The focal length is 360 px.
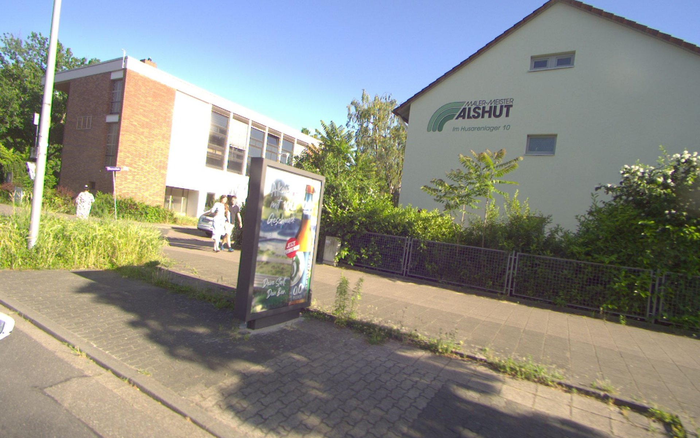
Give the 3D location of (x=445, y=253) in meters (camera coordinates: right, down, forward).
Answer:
(2.31, 0.58, 8.87)

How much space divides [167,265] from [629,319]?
29.9 ft

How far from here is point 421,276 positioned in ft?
29.6

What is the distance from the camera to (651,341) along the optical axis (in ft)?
18.6

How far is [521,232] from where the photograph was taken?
8.30 meters

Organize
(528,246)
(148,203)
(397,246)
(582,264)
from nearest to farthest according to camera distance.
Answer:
(582,264) < (528,246) < (397,246) < (148,203)

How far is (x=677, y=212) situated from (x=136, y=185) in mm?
28312

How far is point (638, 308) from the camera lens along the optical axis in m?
6.91

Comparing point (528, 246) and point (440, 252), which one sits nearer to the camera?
point (528, 246)

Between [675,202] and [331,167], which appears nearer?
[675,202]

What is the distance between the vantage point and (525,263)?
26.7ft

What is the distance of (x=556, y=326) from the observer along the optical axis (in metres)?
5.93

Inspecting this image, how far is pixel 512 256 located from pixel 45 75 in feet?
32.3

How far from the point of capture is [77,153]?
88.6 ft

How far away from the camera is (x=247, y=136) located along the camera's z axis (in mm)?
33468

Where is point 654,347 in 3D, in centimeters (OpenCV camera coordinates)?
(450, 169, 535)

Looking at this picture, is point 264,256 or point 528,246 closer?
point 264,256

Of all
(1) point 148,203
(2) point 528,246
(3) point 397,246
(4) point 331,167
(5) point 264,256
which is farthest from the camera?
(1) point 148,203

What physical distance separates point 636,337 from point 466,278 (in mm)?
3374

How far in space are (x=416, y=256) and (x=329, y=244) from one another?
2512mm

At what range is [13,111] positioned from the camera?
103 ft

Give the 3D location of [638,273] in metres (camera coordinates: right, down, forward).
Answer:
(5.57, 0.83, 6.98)

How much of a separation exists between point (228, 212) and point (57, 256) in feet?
15.6
